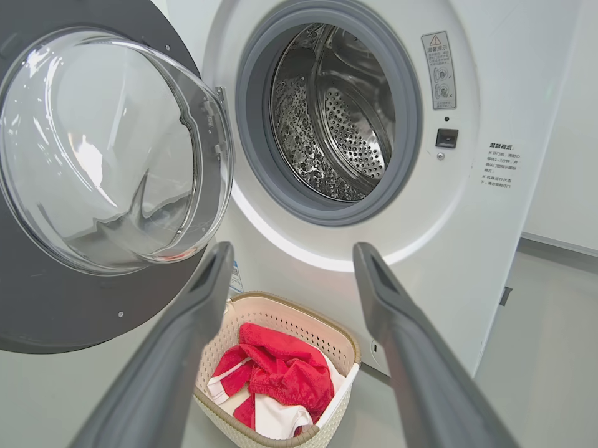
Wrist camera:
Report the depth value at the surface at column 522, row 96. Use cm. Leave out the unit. 29.4
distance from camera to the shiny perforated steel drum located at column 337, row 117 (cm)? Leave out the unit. 81.8
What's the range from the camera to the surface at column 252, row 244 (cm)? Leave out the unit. 63.7
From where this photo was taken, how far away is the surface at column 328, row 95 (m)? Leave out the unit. 0.810
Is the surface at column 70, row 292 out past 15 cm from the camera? yes
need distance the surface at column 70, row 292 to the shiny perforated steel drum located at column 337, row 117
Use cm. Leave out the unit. 70.9
